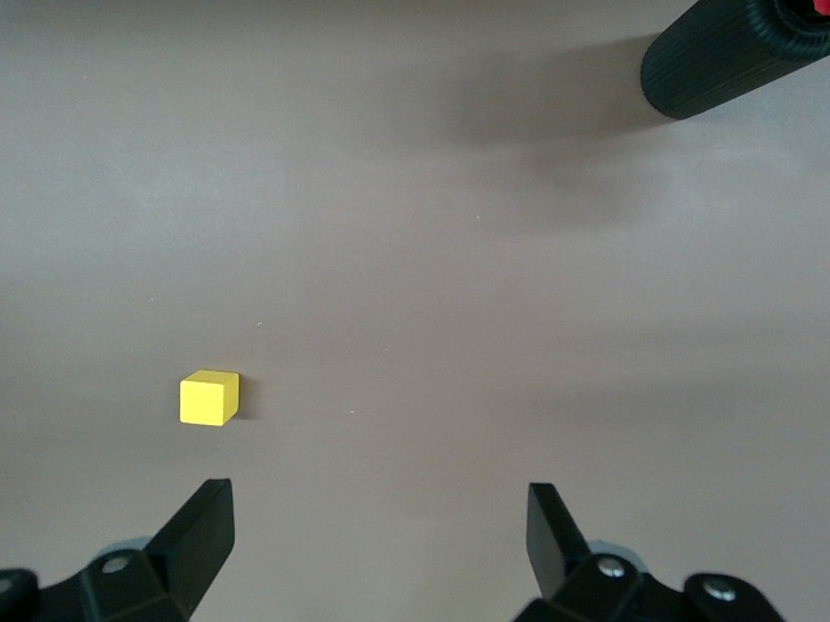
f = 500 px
Estimate where the black ribbed cylinder is relative to the camera in 3D, returning x, y, z in mm with axes x right, y down, z forward. [242, -207, 389]
